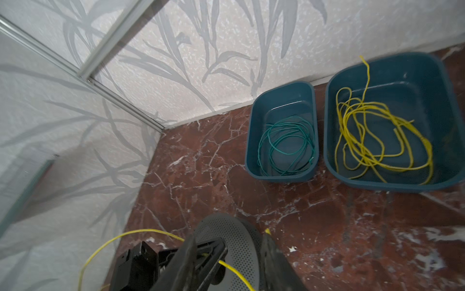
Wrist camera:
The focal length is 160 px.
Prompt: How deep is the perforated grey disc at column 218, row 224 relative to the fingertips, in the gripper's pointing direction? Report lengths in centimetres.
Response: 19.7 cm

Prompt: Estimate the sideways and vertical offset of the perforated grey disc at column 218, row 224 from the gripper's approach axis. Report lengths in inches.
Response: left by 0.6 in, then down by 9.0 in

